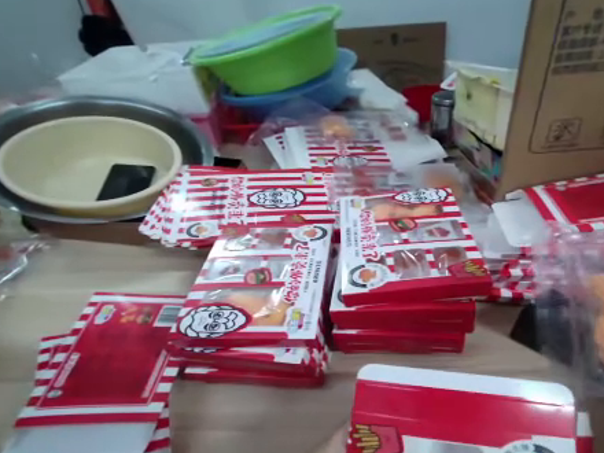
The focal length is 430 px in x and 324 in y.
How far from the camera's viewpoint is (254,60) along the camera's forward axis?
79.4 cm

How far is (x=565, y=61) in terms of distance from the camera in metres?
0.399

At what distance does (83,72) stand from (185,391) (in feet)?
2.587

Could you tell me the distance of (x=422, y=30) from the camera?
1.812 m

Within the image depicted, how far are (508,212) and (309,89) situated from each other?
55.3cm

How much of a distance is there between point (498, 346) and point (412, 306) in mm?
140

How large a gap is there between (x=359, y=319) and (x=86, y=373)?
0.279 m

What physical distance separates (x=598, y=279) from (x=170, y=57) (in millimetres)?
1039

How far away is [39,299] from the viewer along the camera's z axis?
659 mm

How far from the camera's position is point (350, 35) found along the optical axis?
1.907 m

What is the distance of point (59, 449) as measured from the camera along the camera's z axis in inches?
15.00

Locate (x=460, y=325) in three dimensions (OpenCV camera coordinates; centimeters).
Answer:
(14.6, 12.0, 36.8)

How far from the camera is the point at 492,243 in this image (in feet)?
1.509

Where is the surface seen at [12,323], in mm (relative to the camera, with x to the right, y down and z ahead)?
(-392, 181, 632)

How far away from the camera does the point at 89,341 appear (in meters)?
0.474

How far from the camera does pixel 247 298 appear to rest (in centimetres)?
40.3

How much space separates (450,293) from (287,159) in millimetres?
514

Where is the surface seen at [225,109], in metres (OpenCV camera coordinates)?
(-0.154, -0.324, 1.015)
